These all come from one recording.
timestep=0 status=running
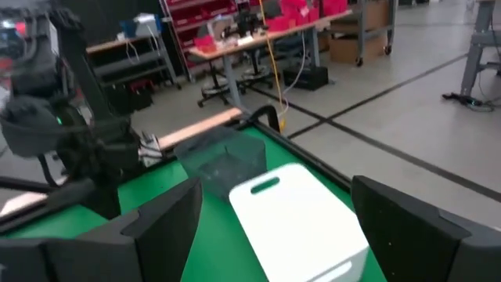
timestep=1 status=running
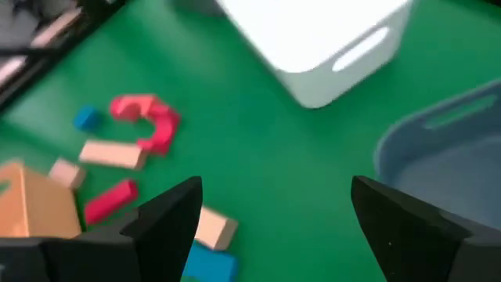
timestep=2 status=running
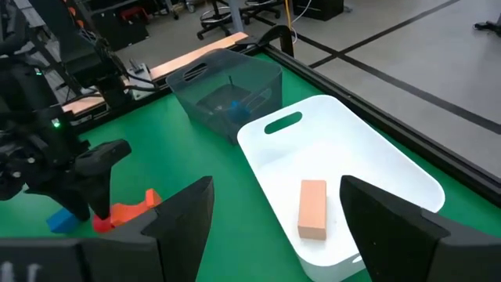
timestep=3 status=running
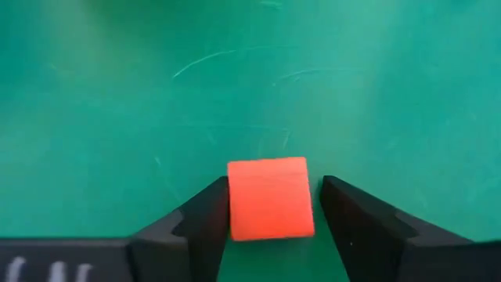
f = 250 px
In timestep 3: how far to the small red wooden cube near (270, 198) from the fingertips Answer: 0.7 in.
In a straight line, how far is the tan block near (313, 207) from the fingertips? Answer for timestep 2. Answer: 7.4 in.
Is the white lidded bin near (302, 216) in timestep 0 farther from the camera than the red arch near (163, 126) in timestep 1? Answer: Yes.
